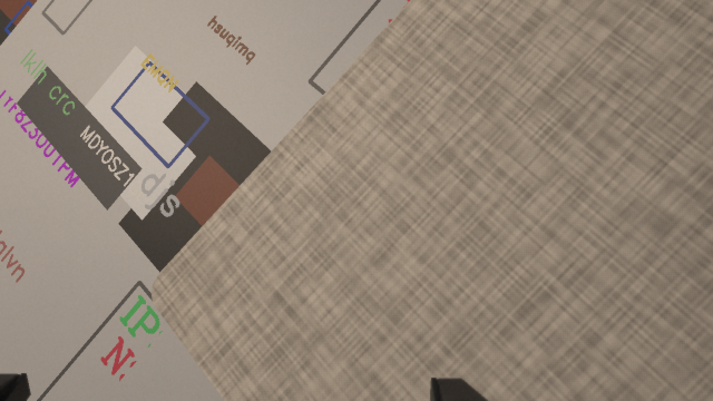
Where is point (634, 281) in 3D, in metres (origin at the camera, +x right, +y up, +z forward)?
(0.077, -0.022, 0.186)

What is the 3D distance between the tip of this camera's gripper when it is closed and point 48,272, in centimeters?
16.7

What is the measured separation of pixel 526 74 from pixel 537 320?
0.077m

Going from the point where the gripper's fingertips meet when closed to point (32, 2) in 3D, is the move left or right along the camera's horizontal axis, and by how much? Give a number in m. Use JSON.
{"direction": "left", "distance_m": 0.122}

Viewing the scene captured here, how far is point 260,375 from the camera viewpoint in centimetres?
21.8

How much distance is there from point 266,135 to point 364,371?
0.296 ft

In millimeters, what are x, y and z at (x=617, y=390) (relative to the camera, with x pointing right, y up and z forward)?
(71, -51, 181)

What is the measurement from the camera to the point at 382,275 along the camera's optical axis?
21.1 cm

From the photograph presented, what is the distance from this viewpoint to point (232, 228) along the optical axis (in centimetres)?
23.4

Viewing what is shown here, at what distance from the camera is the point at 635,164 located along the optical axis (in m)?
0.193

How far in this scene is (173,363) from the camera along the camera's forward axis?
0.757 feet

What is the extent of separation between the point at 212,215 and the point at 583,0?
144 mm

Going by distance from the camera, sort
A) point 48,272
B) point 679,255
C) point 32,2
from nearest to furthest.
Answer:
point 679,255, point 48,272, point 32,2

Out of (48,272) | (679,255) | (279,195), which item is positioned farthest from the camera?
(48,272)

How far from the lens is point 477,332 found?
197mm

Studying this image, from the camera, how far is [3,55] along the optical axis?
0.297 meters

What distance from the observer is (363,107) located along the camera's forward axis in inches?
8.97

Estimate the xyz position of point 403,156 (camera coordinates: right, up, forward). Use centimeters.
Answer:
(1.5, 1.4, 21.8)

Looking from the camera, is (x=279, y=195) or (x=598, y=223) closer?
(x=598, y=223)

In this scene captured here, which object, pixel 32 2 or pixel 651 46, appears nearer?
pixel 651 46

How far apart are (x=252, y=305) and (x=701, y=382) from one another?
0.135 m

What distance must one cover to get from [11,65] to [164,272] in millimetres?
131

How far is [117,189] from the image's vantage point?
0.844 feet

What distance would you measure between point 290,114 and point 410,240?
0.215ft

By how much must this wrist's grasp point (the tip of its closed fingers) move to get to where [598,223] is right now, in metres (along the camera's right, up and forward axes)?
(0.093, 0.027, 0.070)

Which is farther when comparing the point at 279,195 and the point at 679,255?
the point at 279,195
